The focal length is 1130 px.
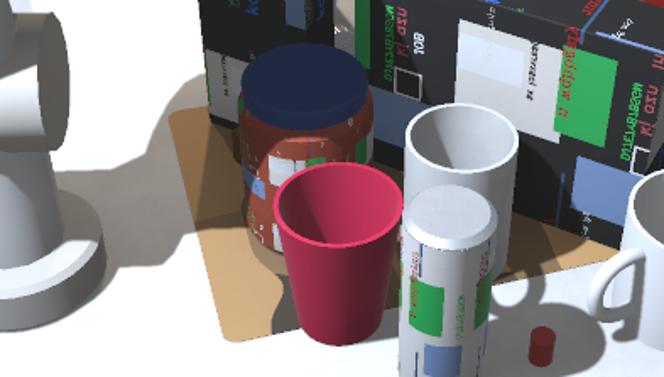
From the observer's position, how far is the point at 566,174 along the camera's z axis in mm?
774

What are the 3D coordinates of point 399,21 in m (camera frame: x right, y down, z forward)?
(0.046, -0.115, 0.776)

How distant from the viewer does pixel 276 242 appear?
78.5 cm

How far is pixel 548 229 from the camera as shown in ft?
2.649

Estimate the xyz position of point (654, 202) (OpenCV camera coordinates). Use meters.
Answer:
(0.214, 0.010, 0.739)

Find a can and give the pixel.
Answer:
(445, 291)

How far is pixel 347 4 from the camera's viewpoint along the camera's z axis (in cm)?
104.8

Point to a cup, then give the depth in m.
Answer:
(338, 273), 0.676 m

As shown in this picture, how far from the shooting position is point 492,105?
0.774m

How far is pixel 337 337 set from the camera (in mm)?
723

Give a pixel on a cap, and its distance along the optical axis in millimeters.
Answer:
[541,347], 699 millimeters

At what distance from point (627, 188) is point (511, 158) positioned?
99mm

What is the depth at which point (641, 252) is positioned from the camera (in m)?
0.683

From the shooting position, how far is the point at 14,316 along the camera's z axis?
0.738 meters
